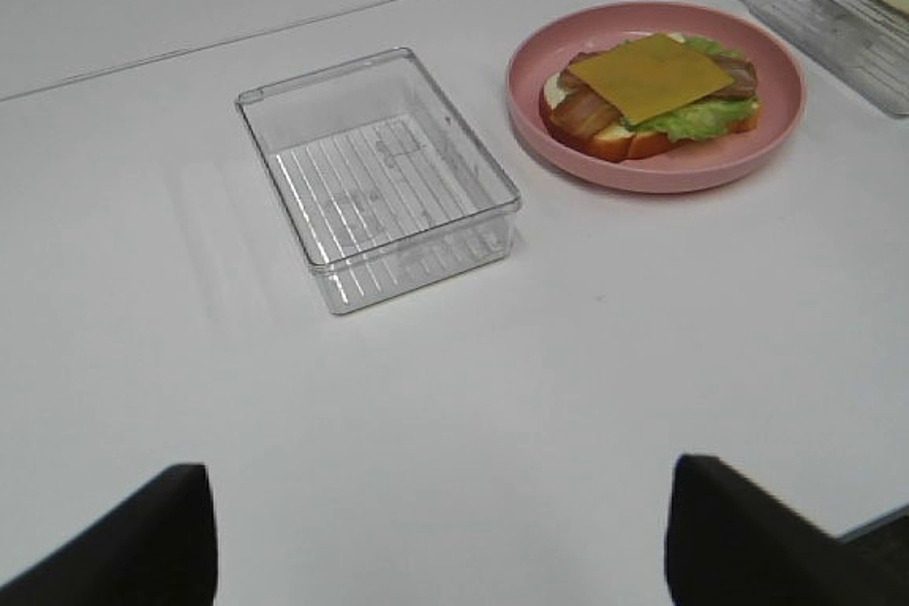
Pushing it away from the image centre, which direction does the pink plate at (713, 162) go: right or left? Format: JSON
=> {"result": "right"}
Someone directly behind the camera, looking where it looks, wants to face the lettuce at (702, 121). Should they turn left or right? Format: JSON
=> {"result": "right"}
